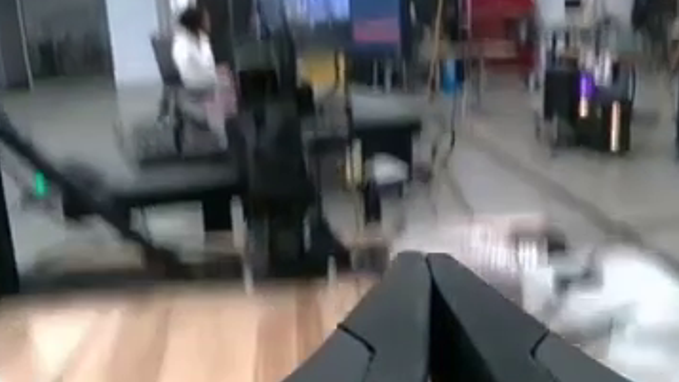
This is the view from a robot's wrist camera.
point (577, 360) camera depth - 7 cm.
point (489, 44)/point (476, 236) closer to camera - Point (476, 236).
real distance point (4, 137) to point (297, 324) - 41 cm.
range to point (271, 339) - 68 cm.
closest to lens, point (411, 133) or point (297, 324) - Point (297, 324).
point-to-point distance point (411, 133)–point (489, 44) - 422 cm.
